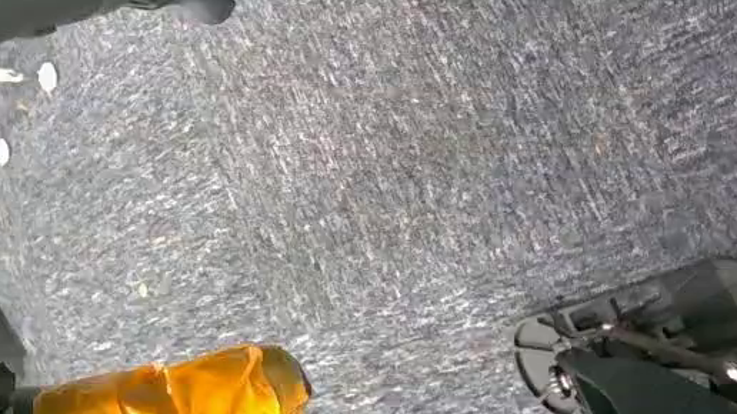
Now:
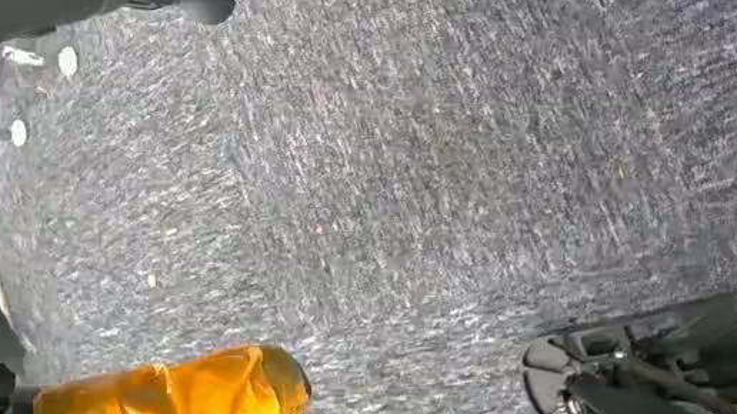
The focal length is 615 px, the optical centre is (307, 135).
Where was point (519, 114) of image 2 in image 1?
[496, 99]
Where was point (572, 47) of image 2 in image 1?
[542, 30]
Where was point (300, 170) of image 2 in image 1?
[285, 169]
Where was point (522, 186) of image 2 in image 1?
[502, 169]
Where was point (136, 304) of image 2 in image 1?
[128, 316]
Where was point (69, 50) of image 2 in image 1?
[48, 66]
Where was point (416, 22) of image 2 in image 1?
[390, 15]
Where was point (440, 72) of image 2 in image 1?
[416, 62]
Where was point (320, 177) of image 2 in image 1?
[305, 175]
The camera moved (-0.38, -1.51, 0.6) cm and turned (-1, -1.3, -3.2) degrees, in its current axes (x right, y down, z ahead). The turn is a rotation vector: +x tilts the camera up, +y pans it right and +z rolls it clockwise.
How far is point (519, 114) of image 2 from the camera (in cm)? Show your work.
In image 1: (496, 99)
Lens distortion: small
Without the rotation = (496, 99) rotated by (1, 1.3, 3.2) degrees = (514, 99)
Disparity in y = 99 - 114 = -15 px
Pixels from centre = 99 - 135 = -36 px
Depth = (focal length * move down - pixels from centre * move ahead) / disparity = (615 * (-1.51) - (-36) * 0.6) / (-15) = (-928.65 - (-21.6)) / (-15) = -907.05 / (-15) = 60.5 cm
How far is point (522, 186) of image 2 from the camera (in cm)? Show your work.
In image 1: (502, 169)
Lens distortion: small
Without the rotation = (502, 169) rotated by (1, 1.3, 3.2) degrees = (515, 170)
Disparity in y = 170 - 186 = -16 px
Pixels from centre = 170 - 135 = 35 px
Depth = (focal length * move down - pixels from centre * move ahead) / disparity = (615 * (-1.51) - 35 * 0.6) / (-16) = (-928.65 - 21) / (-16) = -949.65 / (-16) = 59.4 cm
